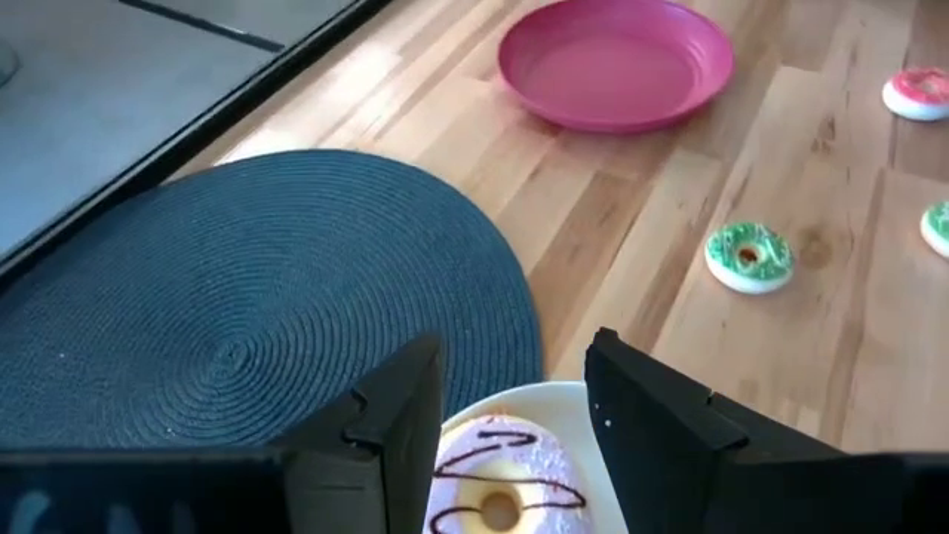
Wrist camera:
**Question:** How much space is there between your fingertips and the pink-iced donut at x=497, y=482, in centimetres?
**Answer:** ~14 centimetres

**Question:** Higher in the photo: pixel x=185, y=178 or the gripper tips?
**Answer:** pixel x=185, y=178

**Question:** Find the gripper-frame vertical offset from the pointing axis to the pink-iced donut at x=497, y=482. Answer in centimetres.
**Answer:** down: 12 centimetres

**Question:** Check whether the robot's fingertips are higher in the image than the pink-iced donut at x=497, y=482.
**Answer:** yes

